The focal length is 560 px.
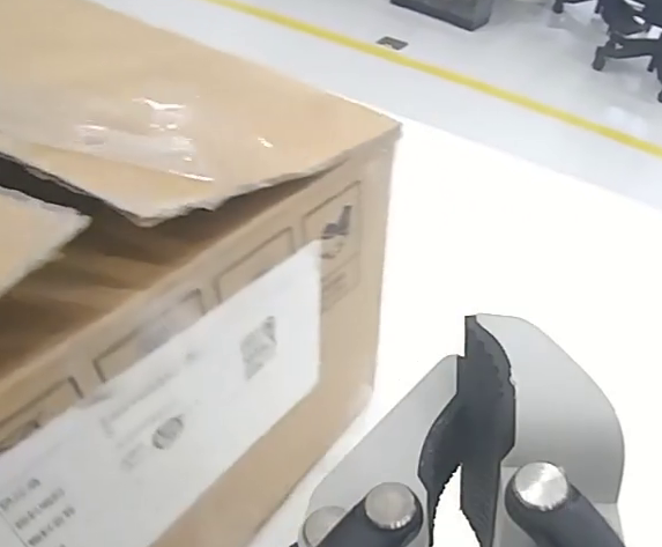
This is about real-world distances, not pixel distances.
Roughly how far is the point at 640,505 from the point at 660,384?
101 mm

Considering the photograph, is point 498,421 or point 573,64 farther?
point 573,64

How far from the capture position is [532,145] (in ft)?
6.447

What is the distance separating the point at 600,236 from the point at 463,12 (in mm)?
2663

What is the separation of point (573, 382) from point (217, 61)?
0.631ft

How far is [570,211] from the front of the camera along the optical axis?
48.3 cm

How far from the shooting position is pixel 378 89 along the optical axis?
86.74 inches

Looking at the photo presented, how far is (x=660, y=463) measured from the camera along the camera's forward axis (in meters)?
0.286

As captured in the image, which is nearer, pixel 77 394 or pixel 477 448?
pixel 477 448

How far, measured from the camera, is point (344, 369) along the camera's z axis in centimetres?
27.0

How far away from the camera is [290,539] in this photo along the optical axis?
10.34 inches

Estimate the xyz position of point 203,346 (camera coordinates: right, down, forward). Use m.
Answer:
(-0.039, 0.023, 0.182)

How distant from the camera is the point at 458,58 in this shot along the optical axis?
2502 millimetres

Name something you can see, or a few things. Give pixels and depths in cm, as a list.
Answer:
- box (43, 371): 14.2 cm

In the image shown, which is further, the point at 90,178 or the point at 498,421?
the point at 90,178

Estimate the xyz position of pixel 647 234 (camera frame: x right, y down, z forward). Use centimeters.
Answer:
(27.6, -3.9, 46.2)

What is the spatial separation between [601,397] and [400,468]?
0.038 m

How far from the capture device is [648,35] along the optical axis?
253.1cm
